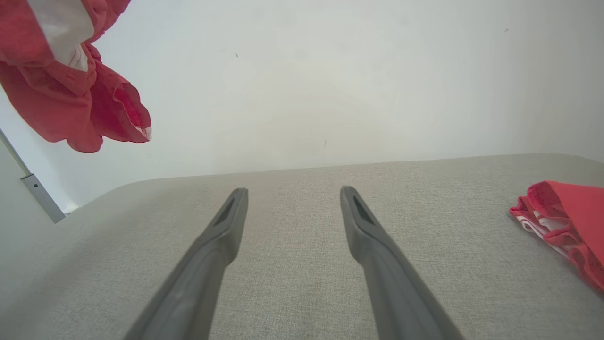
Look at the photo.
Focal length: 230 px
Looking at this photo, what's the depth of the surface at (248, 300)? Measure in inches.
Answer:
8.6 in
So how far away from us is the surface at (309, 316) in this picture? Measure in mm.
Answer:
197 mm
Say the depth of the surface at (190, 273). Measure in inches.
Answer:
2.6 in
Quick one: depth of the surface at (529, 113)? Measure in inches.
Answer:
18.7 in
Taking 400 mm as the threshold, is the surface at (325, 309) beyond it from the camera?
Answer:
no
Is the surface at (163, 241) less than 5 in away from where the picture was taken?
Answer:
no
